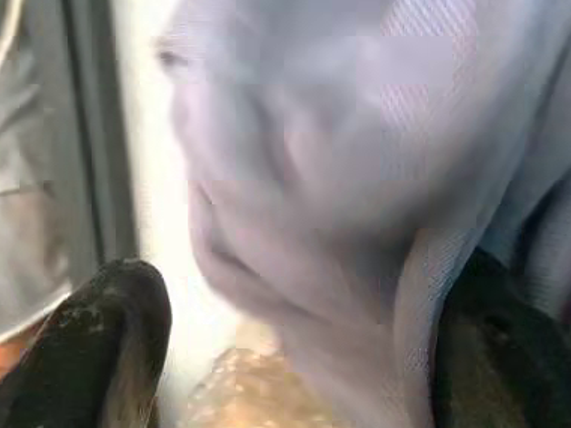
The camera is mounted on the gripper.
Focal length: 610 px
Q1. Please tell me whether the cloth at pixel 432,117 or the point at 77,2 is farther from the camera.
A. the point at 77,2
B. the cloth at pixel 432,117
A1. A.

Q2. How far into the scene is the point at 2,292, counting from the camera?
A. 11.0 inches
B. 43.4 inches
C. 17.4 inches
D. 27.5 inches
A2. D.

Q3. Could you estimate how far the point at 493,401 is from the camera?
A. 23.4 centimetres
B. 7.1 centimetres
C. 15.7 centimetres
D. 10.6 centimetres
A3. B.

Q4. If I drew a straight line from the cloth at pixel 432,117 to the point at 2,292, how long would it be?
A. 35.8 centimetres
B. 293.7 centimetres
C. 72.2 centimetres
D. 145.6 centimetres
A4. C.

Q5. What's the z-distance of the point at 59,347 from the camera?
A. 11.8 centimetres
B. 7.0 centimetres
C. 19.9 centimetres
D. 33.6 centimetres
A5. B.

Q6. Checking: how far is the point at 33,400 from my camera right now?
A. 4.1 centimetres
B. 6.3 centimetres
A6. B.

